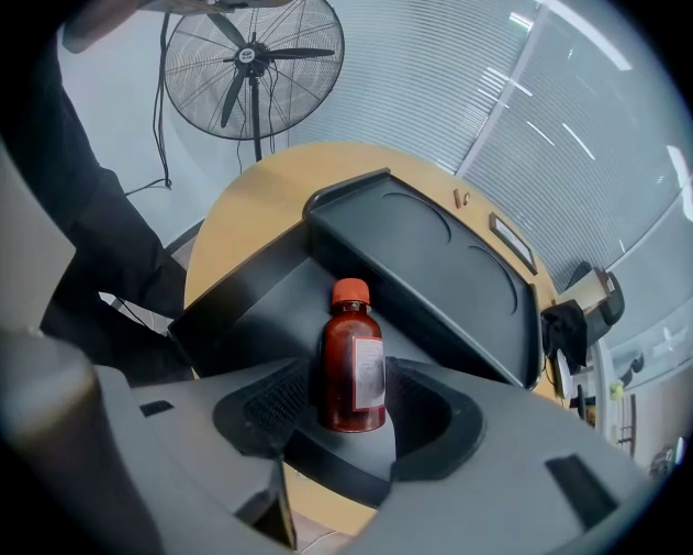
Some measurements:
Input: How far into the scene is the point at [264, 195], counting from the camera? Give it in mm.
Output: 226
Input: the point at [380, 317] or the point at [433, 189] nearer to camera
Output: point at [380, 317]
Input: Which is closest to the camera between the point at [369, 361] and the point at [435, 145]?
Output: point at [369, 361]
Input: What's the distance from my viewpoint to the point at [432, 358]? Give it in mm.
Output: 134
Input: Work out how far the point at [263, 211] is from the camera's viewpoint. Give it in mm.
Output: 207
